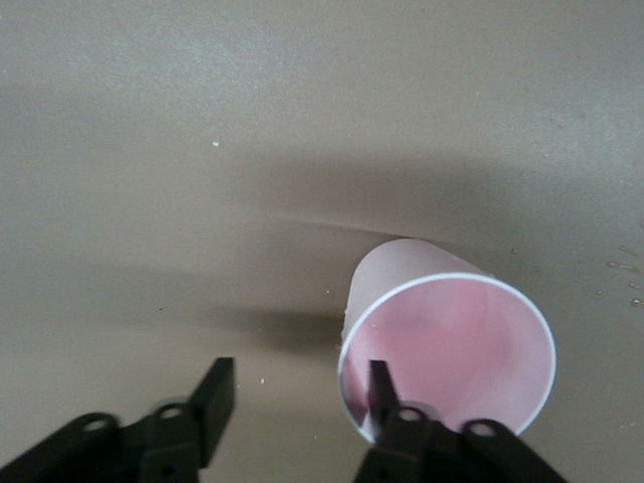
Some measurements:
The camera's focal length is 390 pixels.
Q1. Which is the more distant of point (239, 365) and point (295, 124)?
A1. point (239, 365)

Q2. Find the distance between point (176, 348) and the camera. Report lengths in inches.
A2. 9.0 inches

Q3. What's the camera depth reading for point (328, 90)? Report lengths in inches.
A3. 7.4 inches

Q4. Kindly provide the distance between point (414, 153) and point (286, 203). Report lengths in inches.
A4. 2.8 inches

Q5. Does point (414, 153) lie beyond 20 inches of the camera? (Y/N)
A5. N

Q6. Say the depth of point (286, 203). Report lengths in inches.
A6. 8.0 inches

